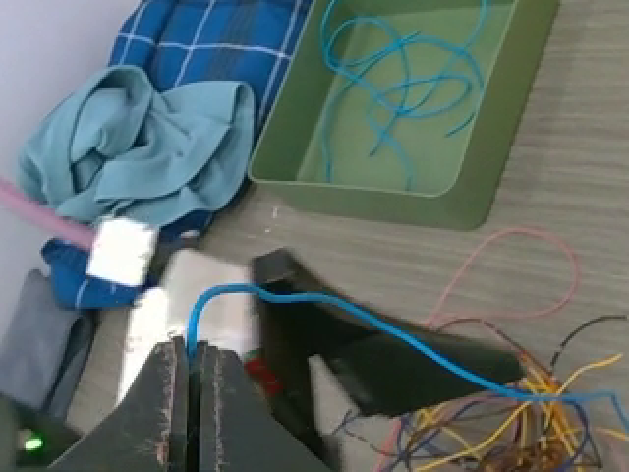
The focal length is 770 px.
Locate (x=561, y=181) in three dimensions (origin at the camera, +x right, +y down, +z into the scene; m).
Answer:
(0.163, -0.035, 0.541)

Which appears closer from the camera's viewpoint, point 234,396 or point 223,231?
point 234,396

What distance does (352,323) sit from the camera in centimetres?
32.3

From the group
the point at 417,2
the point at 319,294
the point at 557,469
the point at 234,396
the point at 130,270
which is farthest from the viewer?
the point at 417,2

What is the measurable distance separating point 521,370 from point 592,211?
0.678ft

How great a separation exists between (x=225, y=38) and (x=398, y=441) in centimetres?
39.5

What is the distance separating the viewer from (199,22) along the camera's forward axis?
0.742 metres

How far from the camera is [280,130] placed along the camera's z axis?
64.5cm

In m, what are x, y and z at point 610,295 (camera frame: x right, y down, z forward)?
(0.178, 0.037, 0.491)

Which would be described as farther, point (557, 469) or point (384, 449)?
point (384, 449)

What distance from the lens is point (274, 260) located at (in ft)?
1.055

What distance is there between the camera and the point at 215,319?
0.228 m

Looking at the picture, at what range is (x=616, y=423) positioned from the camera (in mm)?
457

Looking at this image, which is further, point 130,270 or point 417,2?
point 417,2

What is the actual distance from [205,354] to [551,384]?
1.277 ft

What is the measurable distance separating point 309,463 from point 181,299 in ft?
0.488

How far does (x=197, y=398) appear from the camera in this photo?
0.123 metres

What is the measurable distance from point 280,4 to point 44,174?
262mm

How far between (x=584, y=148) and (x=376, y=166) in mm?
157

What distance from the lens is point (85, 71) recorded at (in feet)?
2.790

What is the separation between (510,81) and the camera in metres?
0.556

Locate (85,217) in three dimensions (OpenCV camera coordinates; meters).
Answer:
(-0.208, -0.017, 0.681)

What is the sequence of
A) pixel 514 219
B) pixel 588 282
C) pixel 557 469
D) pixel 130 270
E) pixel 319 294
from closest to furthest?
pixel 130 270
pixel 319 294
pixel 557 469
pixel 588 282
pixel 514 219
